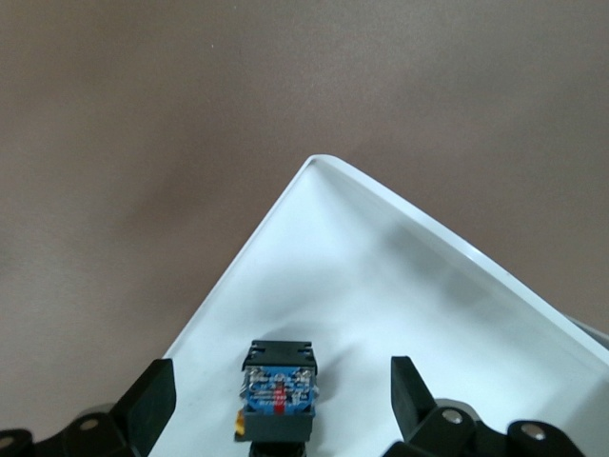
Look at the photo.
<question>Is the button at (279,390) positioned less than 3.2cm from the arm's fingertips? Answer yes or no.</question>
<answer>yes</answer>
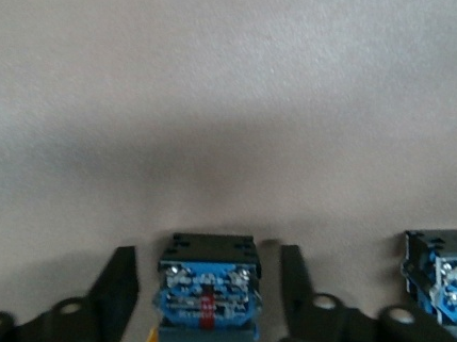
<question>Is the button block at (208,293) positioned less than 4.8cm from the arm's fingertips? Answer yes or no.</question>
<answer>yes</answer>
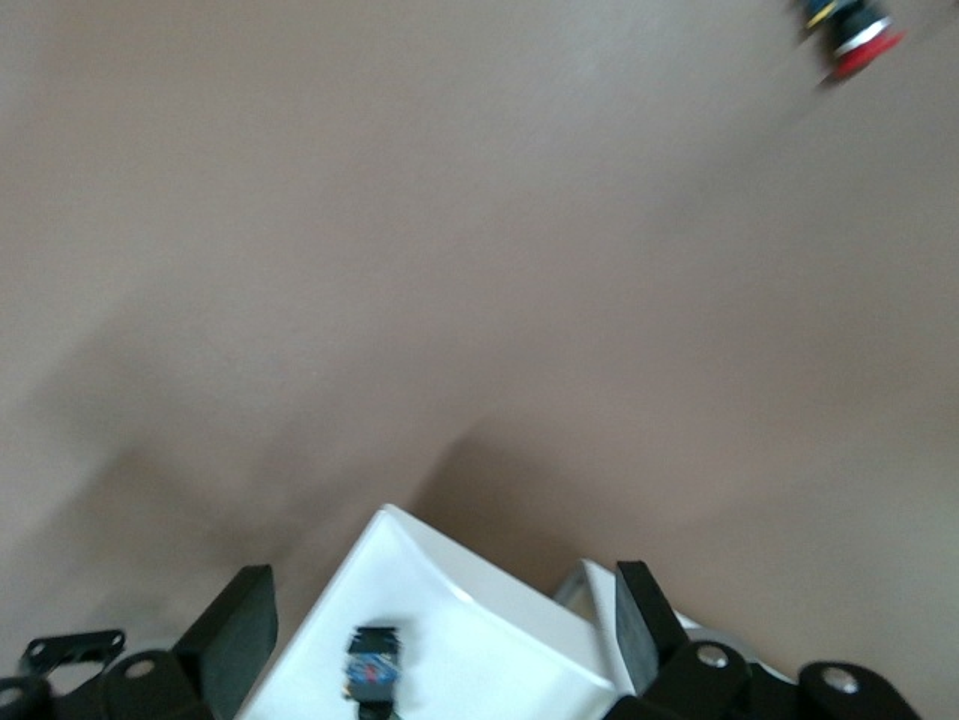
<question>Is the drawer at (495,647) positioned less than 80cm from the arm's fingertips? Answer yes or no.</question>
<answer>yes</answer>
